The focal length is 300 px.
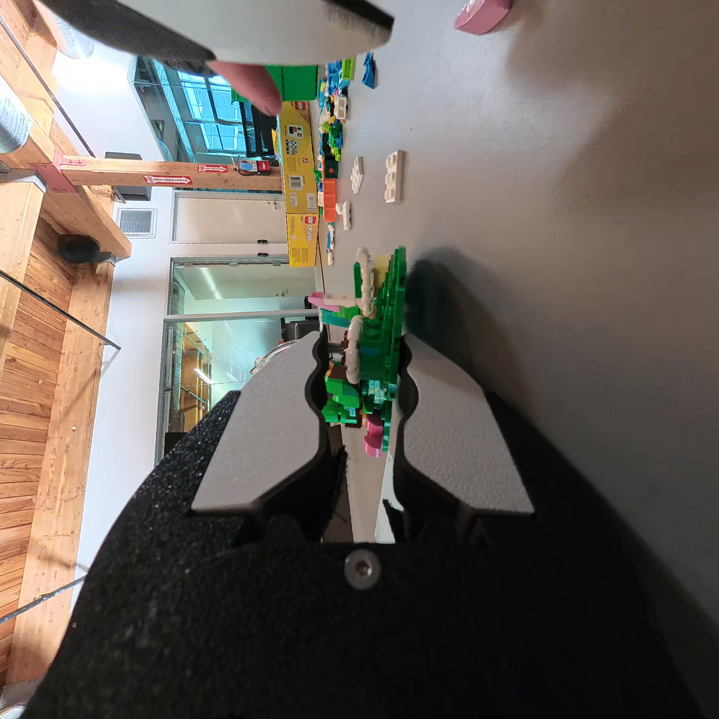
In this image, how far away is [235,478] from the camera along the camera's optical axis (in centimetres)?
6.8

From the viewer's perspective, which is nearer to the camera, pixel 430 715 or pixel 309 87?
pixel 430 715

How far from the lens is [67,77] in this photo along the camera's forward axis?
345.3cm

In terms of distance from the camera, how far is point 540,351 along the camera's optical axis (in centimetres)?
8.0

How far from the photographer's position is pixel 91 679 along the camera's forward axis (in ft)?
0.128

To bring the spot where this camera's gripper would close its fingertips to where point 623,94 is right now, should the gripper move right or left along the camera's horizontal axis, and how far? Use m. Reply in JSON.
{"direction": "right", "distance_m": 0.049}

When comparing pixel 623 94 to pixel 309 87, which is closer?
pixel 623 94

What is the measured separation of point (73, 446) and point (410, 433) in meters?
4.557

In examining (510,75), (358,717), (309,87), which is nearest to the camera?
(358,717)

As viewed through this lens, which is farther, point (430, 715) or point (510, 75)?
point (510, 75)

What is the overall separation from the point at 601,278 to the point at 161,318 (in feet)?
15.782

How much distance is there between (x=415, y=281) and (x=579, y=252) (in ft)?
0.305

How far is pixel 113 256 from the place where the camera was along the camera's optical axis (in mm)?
4044

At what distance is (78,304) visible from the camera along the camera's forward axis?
12.344 ft

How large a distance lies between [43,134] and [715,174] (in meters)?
4.543

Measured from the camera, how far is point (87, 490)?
3.228 metres

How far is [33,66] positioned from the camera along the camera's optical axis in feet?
9.365

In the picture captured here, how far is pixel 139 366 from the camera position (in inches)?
147.85

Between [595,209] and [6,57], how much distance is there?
573.1 centimetres

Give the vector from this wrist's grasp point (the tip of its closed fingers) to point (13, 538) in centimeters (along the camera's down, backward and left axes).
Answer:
(166.4, -264.2, 319.8)

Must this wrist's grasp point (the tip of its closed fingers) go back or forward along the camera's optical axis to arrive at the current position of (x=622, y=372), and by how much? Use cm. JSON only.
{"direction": "back", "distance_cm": 8.4}

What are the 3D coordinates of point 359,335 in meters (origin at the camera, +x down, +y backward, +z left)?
(-0.009, -0.116, 0.000)

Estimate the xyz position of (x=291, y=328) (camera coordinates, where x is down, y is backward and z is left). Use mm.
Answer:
(-485, -4677, 1054)

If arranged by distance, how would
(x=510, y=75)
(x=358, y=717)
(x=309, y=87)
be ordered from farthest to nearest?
1. (x=309, y=87)
2. (x=510, y=75)
3. (x=358, y=717)

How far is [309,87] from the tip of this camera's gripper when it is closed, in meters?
0.519

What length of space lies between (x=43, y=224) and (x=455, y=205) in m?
5.086

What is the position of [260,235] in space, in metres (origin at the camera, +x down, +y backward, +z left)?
(-1.969, -4.785, 1.577)
